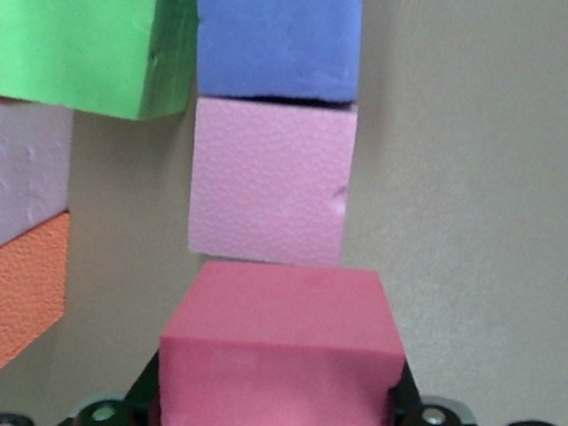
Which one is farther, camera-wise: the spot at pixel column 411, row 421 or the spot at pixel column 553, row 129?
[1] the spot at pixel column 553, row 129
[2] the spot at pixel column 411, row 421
[1] the spot at pixel column 553, row 129

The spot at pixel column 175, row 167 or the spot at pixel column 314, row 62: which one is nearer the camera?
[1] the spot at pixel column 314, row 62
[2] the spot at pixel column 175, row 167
[1] the spot at pixel column 314, row 62

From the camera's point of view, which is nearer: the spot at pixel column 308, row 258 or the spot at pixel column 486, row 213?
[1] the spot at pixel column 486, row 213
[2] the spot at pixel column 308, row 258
[2] the spot at pixel column 308, row 258

